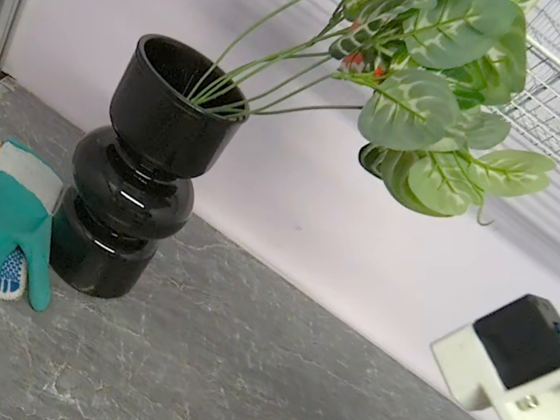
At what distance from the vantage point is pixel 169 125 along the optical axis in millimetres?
409

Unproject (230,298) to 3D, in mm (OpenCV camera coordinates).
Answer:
(-52, 86, 598)

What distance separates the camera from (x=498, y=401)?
265 millimetres

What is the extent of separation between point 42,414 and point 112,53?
413mm

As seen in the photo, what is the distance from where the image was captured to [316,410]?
554mm

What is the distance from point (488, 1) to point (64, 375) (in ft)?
1.103

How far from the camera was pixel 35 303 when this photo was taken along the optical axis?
40.8 cm

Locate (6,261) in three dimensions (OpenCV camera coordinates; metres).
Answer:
(-0.210, 0.035, 0.415)

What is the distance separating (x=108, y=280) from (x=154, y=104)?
0.145m

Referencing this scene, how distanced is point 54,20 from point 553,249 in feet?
1.895

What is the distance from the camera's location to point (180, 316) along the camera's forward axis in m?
0.526

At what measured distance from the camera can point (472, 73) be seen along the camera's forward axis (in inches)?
15.22

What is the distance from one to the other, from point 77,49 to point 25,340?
0.367m

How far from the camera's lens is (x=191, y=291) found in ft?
1.842

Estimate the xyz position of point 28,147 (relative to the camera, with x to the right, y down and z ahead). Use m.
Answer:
(-0.252, -0.061, 0.558)

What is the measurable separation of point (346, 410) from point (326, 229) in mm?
200

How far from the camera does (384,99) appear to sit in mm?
384

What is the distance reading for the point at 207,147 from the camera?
42.6 centimetres
